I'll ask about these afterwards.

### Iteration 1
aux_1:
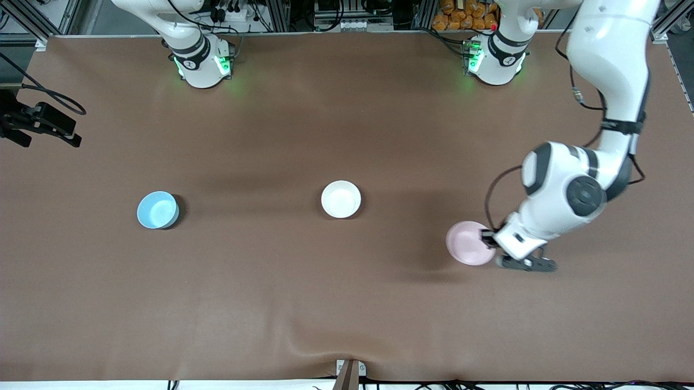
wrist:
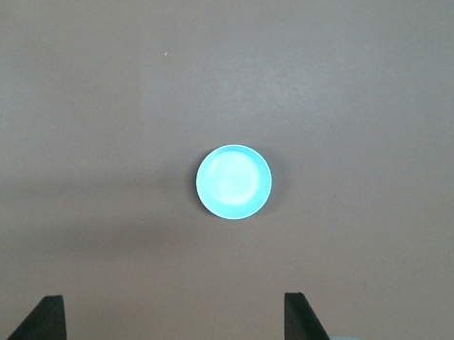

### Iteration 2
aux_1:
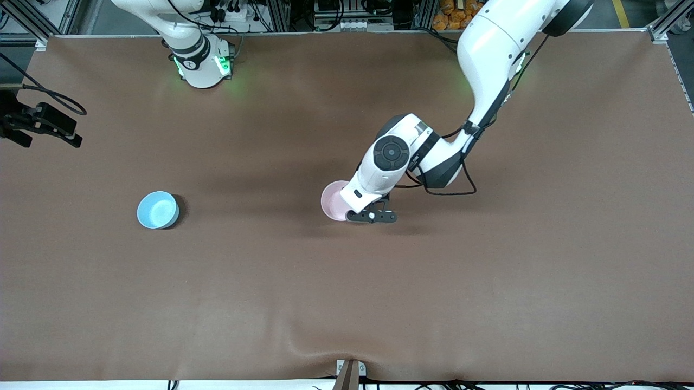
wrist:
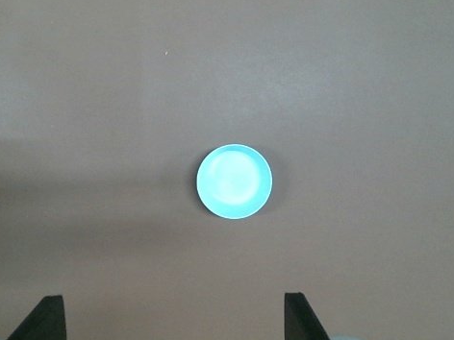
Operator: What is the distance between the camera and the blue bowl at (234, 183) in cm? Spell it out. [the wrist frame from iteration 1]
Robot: Sixty-three centimetres
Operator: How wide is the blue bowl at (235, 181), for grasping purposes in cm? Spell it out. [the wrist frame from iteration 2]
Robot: Twelve centimetres
